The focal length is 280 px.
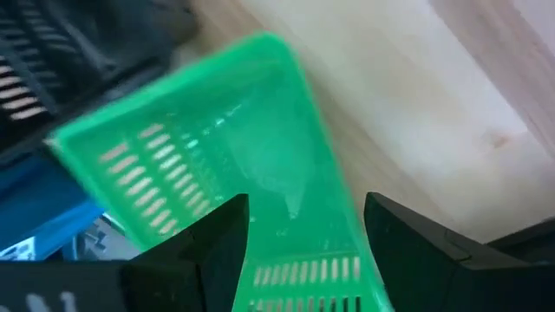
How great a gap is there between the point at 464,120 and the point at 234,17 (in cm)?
12.4

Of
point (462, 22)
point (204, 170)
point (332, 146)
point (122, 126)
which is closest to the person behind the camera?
point (462, 22)

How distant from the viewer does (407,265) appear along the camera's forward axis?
0.076m

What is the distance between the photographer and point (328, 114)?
155 mm

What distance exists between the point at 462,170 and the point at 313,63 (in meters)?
0.098

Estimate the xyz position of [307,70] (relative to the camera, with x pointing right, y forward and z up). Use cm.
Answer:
(1.3, 14.5, 4.4)

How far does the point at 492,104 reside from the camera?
5.10 inches

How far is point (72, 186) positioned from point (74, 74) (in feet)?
0.306

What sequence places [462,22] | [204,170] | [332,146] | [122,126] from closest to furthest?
[462,22], [122,126], [332,146], [204,170]

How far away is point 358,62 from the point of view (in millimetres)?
136

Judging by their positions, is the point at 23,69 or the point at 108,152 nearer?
the point at 108,152

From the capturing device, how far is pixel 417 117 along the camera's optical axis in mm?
142

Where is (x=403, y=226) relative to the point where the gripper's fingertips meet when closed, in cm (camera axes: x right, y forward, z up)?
(2.3, -3.2, -0.1)

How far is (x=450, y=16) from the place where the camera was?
11.7 centimetres

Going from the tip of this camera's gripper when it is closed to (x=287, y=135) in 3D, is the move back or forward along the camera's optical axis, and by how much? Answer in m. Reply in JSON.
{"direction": "forward", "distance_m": 0.057}

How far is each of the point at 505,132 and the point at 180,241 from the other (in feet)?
0.496

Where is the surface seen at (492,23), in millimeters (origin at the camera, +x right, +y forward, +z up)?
(86, 114, 55)

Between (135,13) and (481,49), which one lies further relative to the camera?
(135,13)

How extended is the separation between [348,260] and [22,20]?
25.5cm

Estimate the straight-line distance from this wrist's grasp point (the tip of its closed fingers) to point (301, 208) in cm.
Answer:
8.4

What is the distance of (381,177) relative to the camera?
166 millimetres

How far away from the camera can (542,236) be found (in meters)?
0.148

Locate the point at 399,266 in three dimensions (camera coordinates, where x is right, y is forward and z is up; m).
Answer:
(0.033, 0.080, -0.031)

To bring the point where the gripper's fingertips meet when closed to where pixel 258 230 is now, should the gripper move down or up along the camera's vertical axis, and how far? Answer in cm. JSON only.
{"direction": "down", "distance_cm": 3.7}

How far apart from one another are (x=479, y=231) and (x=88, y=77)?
26.0 cm

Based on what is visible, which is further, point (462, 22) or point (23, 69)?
point (23, 69)

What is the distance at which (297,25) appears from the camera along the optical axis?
0.135m
